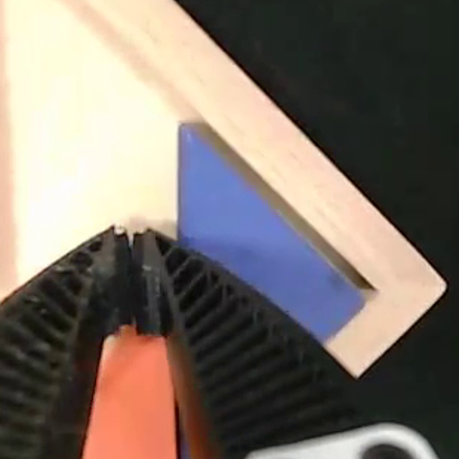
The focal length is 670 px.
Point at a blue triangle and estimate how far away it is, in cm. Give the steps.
Pixel: (228, 222)
Edges: (179, 178), (335, 330)
Size in pixels = √((335 − 179)² + (330 − 178)²) = 218 px
Real size ≈ 4.3 cm
Distance from the camera = focal length × real size / size in pixels = 670 × 4.3 / 218 = 13.2 cm
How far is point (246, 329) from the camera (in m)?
0.102
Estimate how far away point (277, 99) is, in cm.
12.7
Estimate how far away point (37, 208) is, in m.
0.124
